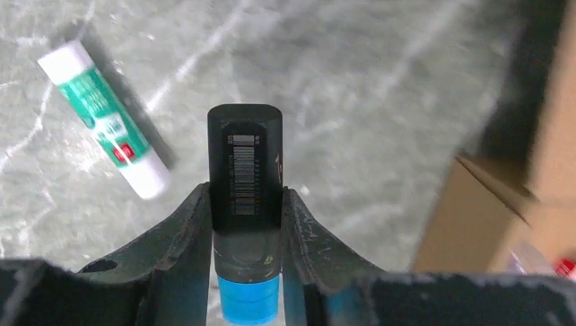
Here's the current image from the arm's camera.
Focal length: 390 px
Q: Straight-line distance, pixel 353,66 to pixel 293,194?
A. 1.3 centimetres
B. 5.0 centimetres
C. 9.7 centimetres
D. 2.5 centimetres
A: C
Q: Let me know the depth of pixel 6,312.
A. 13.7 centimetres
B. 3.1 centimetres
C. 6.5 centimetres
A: B
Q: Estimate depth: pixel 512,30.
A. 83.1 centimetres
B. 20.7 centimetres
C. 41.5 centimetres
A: B
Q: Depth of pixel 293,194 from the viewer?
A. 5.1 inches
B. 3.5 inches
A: A
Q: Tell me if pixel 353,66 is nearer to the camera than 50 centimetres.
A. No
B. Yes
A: B
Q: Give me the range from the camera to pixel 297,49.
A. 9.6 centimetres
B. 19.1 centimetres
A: B
